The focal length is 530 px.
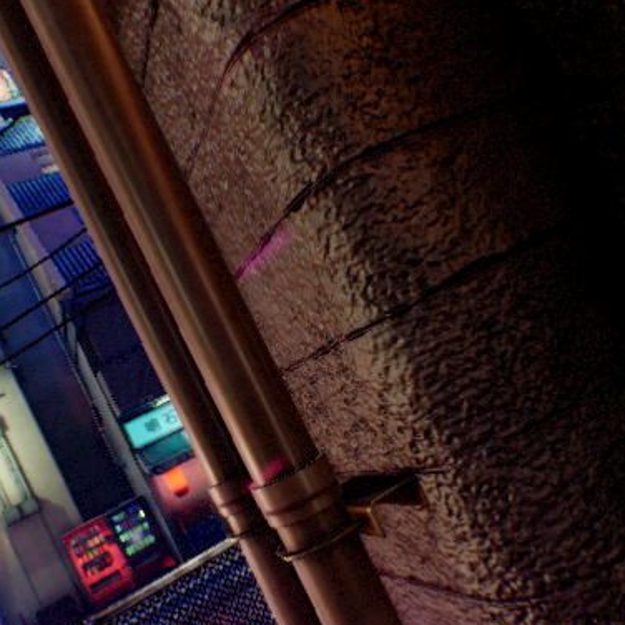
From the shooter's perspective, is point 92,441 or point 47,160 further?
point 47,160

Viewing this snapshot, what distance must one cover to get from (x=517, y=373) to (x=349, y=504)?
57 cm

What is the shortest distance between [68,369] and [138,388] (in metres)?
5.92

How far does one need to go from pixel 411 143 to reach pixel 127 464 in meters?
15.6

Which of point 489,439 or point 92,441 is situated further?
point 92,441

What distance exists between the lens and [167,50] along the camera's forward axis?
1777 mm

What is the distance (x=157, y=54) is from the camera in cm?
184

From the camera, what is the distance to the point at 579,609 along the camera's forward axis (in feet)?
4.28

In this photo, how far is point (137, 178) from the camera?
1467 mm

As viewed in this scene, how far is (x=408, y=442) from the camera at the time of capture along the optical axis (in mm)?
1435

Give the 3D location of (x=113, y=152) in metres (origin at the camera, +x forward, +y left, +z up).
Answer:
(1.48, 0.55, 0.43)

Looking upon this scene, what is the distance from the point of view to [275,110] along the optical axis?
1468 mm

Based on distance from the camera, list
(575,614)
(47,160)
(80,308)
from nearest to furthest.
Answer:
(575,614), (80,308), (47,160)

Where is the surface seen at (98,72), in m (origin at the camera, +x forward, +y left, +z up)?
(1.50, 0.59, 0.64)

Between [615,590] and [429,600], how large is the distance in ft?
1.76

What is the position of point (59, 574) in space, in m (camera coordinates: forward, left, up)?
(12.95, 6.81, -7.03)

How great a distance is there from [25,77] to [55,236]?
1369cm

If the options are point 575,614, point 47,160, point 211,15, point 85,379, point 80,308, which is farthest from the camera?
point 47,160

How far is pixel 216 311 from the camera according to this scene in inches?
56.4

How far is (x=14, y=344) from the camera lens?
16543 millimetres

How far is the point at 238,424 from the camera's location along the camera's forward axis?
141 cm

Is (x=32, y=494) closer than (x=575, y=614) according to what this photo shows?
No

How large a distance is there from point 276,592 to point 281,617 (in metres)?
0.10
